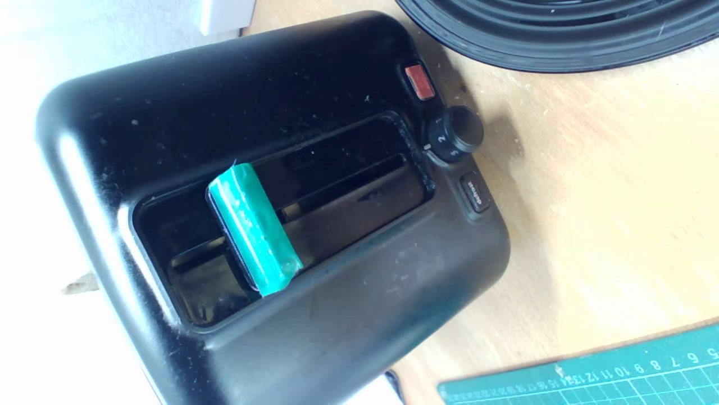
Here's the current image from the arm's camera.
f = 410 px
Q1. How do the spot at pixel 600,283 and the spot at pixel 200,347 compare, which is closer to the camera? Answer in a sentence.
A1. Looking at the spot at pixel 600,283 and the spot at pixel 200,347, the camera sits closer to the spot at pixel 200,347.

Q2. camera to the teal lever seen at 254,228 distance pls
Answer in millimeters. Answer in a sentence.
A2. The z-distance from the camera to the teal lever seen at 254,228 is 174 millimeters.

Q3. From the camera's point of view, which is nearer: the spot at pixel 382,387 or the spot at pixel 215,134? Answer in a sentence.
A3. In the comparison between the spot at pixel 382,387 and the spot at pixel 215,134, the closer to the camera is the spot at pixel 215,134.

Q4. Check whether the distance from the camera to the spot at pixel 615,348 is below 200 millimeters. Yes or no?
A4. No

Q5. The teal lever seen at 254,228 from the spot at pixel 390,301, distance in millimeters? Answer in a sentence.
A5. A string stretched from the teal lever seen at 254,228 to the spot at pixel 390,301 would measure 91 millimeters.

